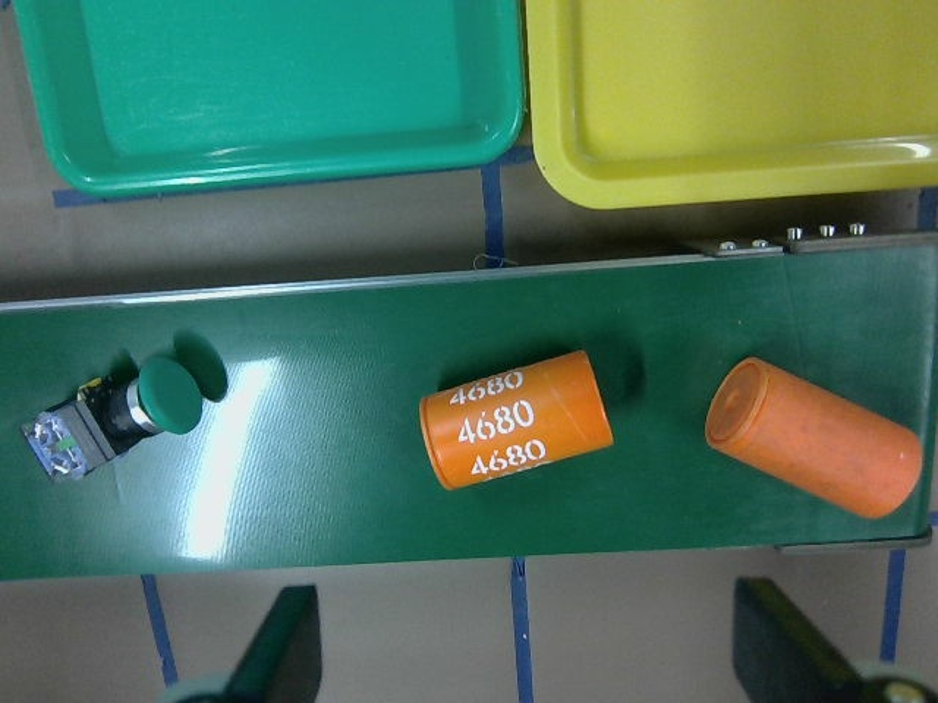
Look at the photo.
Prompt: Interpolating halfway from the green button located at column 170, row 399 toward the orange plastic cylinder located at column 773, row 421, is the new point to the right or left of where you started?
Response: Right

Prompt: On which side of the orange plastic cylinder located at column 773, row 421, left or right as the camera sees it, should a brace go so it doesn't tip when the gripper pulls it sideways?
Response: Left

